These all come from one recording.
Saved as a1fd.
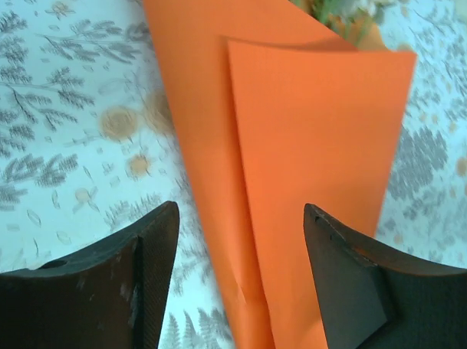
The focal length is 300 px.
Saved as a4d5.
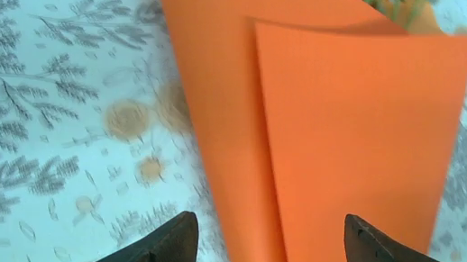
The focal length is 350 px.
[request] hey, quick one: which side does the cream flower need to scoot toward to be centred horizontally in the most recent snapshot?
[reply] right
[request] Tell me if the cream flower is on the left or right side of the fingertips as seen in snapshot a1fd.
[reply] left
